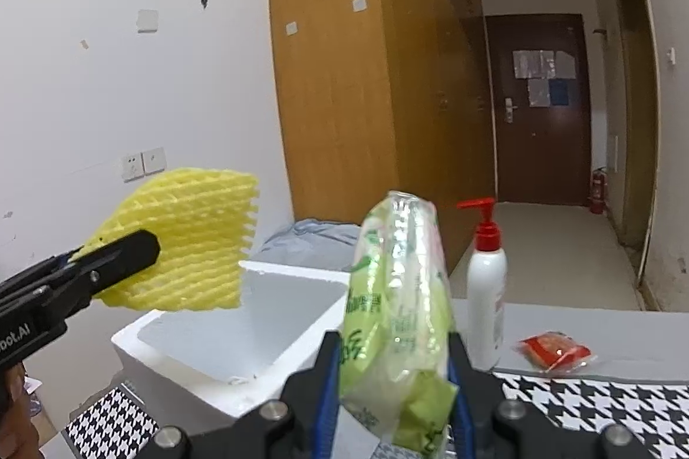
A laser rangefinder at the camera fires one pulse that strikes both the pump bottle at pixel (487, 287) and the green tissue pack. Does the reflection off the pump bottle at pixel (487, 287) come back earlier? no
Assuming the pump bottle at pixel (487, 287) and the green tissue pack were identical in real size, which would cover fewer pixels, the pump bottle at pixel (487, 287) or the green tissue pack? the pump bottle
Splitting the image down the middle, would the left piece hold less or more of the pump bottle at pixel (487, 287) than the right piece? less
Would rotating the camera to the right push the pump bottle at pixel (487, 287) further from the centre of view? no
